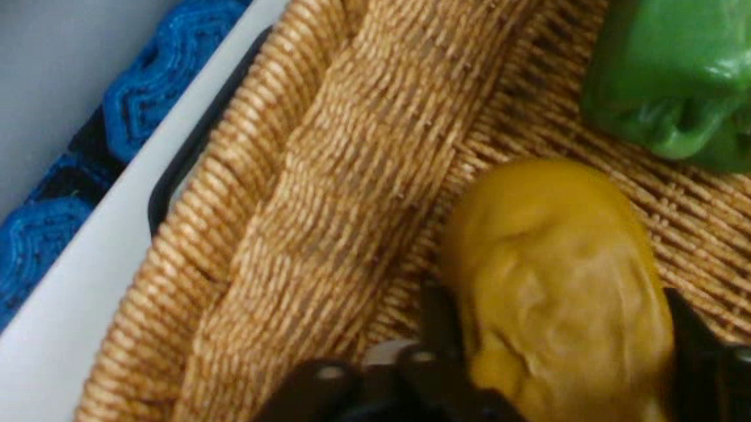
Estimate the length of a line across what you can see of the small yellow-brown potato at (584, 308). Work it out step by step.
Physical size: about 4.1 cm
Edges: (463, 341), (662, 287)
Apparent size = sqrt((662 - 463)^2 + (341 - 287)^2) = 206 px
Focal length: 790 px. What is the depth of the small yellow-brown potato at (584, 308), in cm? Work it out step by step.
Distance = focal length * physical size / apparent size = 790 * 4.1 / 206 = 15.7 cm
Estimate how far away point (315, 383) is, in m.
0.127
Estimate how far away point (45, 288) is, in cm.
24.1
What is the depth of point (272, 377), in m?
0.205
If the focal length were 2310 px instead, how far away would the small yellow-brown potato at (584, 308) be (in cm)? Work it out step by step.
Distance = focal length * physical size / apparent size = 2310 * 4.1 / 206 = 46.0 cm
